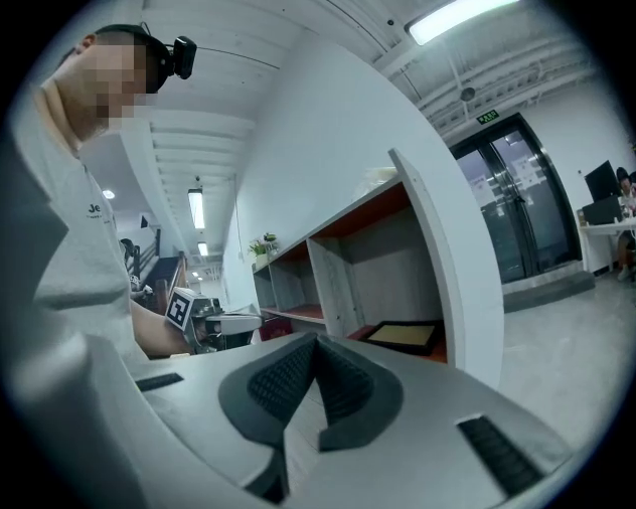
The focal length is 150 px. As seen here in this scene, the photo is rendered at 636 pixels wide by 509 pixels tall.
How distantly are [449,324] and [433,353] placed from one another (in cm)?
7.6

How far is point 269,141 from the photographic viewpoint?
2.858 ft

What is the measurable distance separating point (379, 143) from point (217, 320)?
0.532m

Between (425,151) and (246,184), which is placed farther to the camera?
(246,184)

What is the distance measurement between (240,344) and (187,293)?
14.4 centimetres

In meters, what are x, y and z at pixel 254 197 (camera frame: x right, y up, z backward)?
(-0.526, 0.468, -1.153)

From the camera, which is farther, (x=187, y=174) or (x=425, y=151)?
(x=187, y=174)

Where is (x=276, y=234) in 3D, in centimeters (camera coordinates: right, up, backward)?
(-23.7, 11.1, -84.0)

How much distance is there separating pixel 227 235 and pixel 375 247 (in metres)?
2.999

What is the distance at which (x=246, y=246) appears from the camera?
4.871 feet

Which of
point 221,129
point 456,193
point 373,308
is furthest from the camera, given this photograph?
point 221,129

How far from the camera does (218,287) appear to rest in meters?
4.260

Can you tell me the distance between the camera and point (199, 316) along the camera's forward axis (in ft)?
0.718

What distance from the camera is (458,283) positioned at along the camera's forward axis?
22.2 centimetres

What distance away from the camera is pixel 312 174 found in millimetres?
542

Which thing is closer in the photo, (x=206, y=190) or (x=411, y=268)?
(x=411, y=268)

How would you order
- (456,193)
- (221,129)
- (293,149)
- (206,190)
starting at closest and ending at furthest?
(456,193), (293,149), (221,129), (206,190)

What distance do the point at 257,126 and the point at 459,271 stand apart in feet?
5.636

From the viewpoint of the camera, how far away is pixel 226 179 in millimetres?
1936

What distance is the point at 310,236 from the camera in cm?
36.6

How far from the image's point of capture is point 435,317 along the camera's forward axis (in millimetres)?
253

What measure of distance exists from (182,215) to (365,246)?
3389mm

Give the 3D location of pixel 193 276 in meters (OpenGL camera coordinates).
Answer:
(-3.864, -0.669, -3.931)
